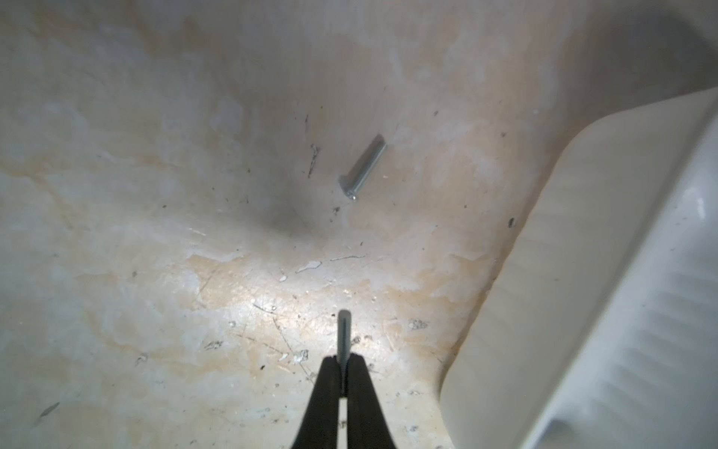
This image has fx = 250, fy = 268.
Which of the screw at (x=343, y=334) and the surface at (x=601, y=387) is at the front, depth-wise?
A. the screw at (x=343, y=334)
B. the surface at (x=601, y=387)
A. the screw at (x=343, y=334)
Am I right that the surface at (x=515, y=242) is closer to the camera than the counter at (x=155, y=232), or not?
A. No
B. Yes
A. No
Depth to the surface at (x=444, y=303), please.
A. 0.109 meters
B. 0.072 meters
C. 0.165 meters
C. 0.165 meters
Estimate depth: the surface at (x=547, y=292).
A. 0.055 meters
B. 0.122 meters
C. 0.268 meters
B. 0.122 meters
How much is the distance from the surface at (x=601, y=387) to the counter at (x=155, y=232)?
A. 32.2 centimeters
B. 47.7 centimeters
A. 32.2 centimeters
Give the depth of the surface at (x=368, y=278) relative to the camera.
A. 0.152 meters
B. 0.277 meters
A. 0.152 meters
